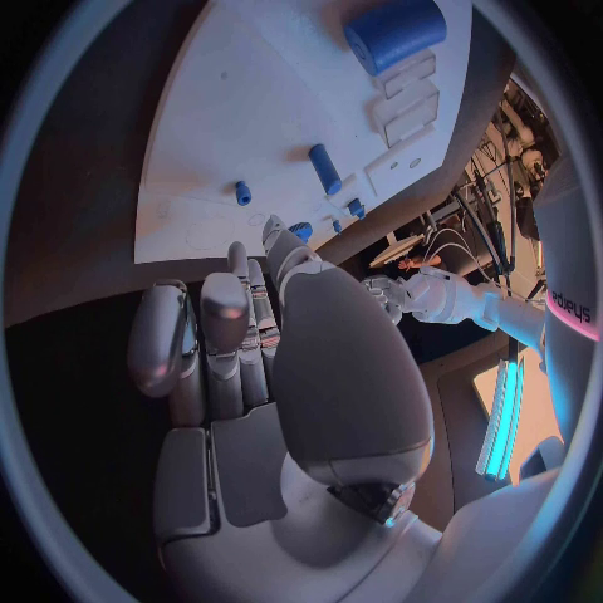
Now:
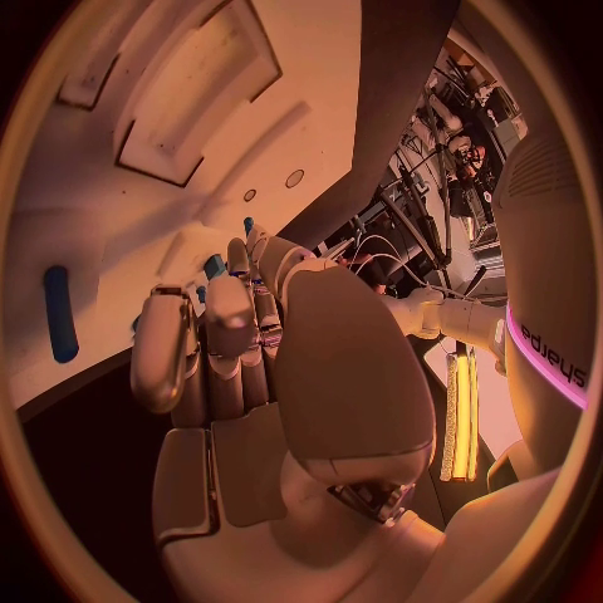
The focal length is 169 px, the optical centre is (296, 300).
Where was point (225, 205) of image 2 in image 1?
[382, 166]
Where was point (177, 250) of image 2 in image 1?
[348, 184]
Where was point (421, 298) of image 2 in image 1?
[485, 290]
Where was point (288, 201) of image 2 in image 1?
[404, 178]
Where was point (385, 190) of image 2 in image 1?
[460, 190]
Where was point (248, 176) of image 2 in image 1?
[399, 154]
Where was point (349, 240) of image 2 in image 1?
[419, 236]
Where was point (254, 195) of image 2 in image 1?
[395, 166]
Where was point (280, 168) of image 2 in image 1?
[412, 155]
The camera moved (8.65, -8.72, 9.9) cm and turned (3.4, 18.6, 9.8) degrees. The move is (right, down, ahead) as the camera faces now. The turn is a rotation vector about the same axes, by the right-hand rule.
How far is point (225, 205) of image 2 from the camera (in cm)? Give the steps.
Same point in image 1: (382, 166)
Lens distortion: too large to triangulate
Estimated depth ≈ 12.7 cm
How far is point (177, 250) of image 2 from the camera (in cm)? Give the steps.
Same point in image 1: (348, 184)
Lens distortion: too large to triangulate
Estimated depth ≈ 12.9 cm
